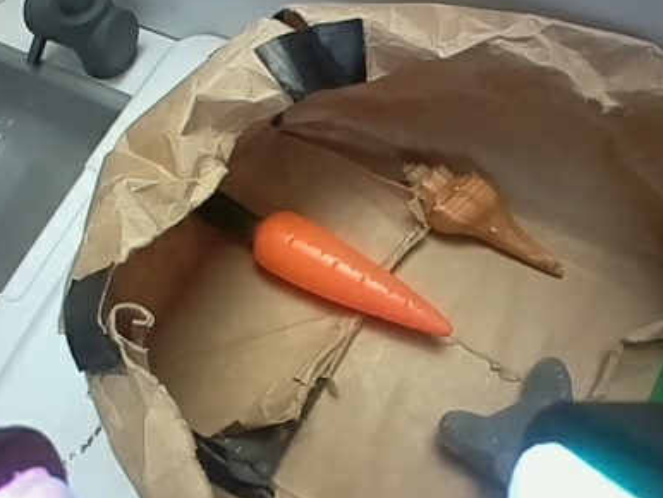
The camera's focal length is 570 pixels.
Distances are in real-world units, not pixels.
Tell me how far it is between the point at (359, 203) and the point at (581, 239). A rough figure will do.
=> approximately 10 cm
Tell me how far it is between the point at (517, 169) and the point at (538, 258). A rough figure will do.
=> approximately 4 cm
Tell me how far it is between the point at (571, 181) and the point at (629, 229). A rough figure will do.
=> approximately 3 cm
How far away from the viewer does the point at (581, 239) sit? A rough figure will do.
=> approximately 27 cm
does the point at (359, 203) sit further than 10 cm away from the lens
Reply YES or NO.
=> YES
